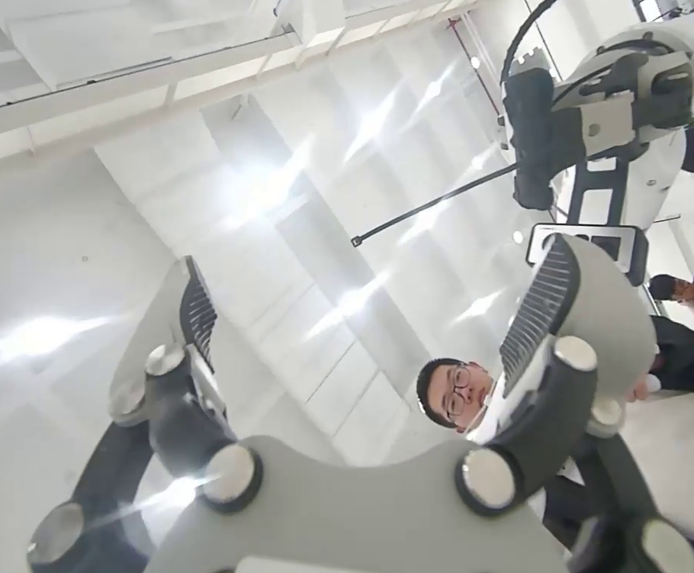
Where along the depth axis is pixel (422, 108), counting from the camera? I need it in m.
Roughly 6.185 meters.

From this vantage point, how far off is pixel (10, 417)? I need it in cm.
It's about 386.4 centimeters away.

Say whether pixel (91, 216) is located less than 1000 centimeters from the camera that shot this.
yes

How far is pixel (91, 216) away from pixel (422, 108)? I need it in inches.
223.3 inches or so.

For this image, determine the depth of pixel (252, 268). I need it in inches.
It's roughly 203.2 inches from the lens.

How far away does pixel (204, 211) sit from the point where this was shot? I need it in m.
Roughly 4.772 meters.

